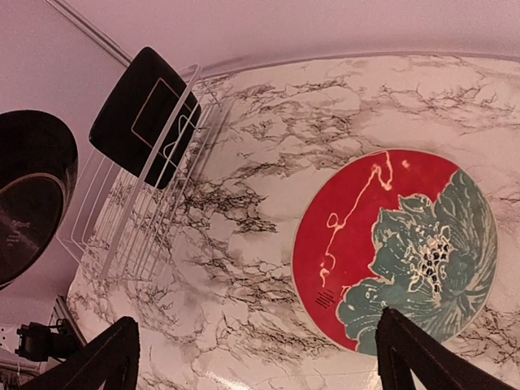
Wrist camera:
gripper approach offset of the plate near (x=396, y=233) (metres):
0.151
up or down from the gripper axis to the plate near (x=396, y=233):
down
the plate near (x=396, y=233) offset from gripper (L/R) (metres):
right by 0.144
